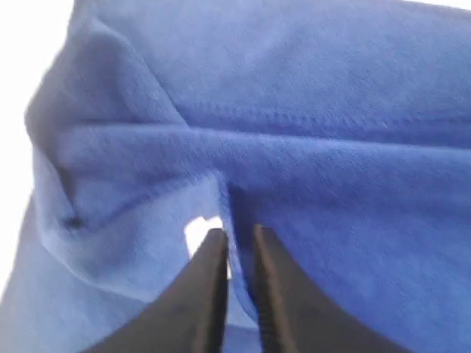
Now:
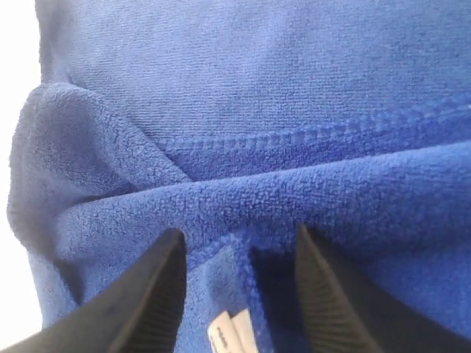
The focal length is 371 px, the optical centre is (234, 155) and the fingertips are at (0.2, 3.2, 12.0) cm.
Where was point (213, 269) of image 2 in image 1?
[197, 191]
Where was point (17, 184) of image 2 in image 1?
[43, 95]
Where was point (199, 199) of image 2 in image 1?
[198, 143]
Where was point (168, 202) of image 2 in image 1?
[173, 138]
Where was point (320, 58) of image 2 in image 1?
[302, 67]
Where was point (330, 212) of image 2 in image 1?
[286, 168]
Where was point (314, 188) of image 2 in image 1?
[280, 151]
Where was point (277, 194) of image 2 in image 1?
[255, 150]
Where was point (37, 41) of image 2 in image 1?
out of view
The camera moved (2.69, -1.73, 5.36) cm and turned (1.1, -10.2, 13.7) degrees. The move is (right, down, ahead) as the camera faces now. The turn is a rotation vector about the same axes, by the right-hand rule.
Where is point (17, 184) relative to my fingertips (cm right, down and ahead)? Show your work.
In image 1: (43, 95)
Lens distortion: small
Corrected for the turn = (43, 95) rotated by (-1.1, 10.2, -13.7) degrees = (113, 142)
Shift in x = 113 - 17 = 96 px
Pixels from centre = 113 - 234 = -121 px
Depth = (focal length * move right - pixels from centre * move ahead) / shift = (371 * 2.69 - (-121) * 5.36) / 96 = (997.99 - (-648.56)) / 96 = 1646.55 / 96 = 17.2 cm
Right of the camera = (x - centre x) * depth / focal length = (17 - 234) * 17.2 / 371 = -10.1 cm
Down from the camera = (y - centre y) * depth / focal length = (184 - 155) * 17.2 / 371 = 1.3 cm
Offset = (right, down, depth) - fingertips = (-10.1, 1.3, 17.2) - (0.2, 3.2, 12.0) = (-10.3, -1.9, 5.2) cm
Would closing now pinch that exact spot? no
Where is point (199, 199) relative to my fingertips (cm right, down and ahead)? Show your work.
In image 1: (198, 143)
Lens distortion: small
Corrected for the turn = (198, 143) rotated by (-1.1, 10.2, -13.7) degrees = (263, 151)
Shift in x = 263 - 199 = 64 px
Pixels from centre = 263 - 234 = 29 px
Depth = (focal length * move right - pixels from centre * move ahead) / shift = (371 * 2.69 - 29 * 5.36) / 64 = (997.99 - 155.44) / 64 = 842.55 / 64 = 13.2 cm
Right of the camera = (x - centre x) * depth / focal length = (199 - 234) * 13.2 / 371 = -1.2 cm
Down from the camera = (y - centre y) * depth / focal length = (199 - 155) * 13.2 / 371 = 1.6 cm
Offset = (right, down, depth) - fingertips = (-1.2, 1.6, 13.2) - (0.2, 3.2, 12.0) = (-1.4, -1.6, 1.2) cm
Would closing now pinch that exact spot? no
